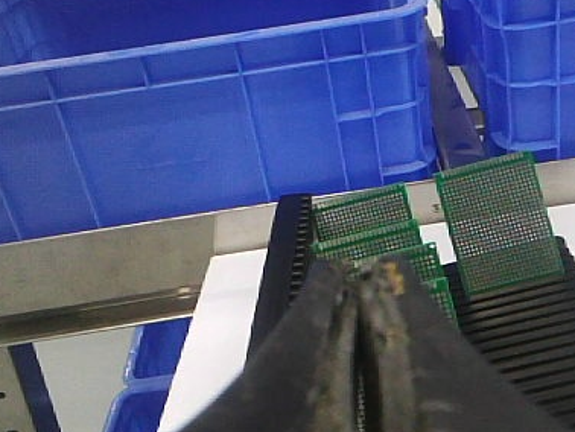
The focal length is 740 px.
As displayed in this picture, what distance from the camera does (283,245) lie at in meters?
0.40

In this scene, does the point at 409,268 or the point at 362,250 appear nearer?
the point at 409,268

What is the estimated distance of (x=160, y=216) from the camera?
0.62m

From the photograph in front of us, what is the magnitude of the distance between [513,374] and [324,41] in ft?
0.90

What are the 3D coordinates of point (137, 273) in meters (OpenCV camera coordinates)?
(-0.122, 0.046, 0.639)

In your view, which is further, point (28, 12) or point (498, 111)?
point (28, 12)

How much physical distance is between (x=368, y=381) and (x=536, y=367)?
0.29m

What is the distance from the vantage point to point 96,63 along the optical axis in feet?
1.79

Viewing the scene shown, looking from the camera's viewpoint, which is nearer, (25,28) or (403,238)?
(403,238)

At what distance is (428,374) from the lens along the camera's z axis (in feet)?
0.28

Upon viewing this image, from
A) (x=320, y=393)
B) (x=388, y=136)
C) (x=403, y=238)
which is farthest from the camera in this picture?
(x=388, y=136)

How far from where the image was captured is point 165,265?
63.4 centimetres

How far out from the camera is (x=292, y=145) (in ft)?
1.92

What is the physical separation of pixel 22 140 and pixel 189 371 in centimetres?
23.2

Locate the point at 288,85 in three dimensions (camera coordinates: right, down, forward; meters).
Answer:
(0.000, -0.097, 0.554)

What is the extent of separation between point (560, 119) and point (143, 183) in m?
0.33

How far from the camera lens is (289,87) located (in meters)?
0.55

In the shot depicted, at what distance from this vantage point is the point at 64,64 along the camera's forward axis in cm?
54.7

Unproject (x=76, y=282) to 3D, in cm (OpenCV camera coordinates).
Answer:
(-17.2, 5.3, 64.6)

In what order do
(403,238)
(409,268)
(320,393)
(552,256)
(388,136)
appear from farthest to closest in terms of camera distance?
(388,136)
(552,256)
(403,238)
(409,268)
(320,393)

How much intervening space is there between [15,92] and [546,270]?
0.39 meters

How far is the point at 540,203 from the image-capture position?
0.43 metres

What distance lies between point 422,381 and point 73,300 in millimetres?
606
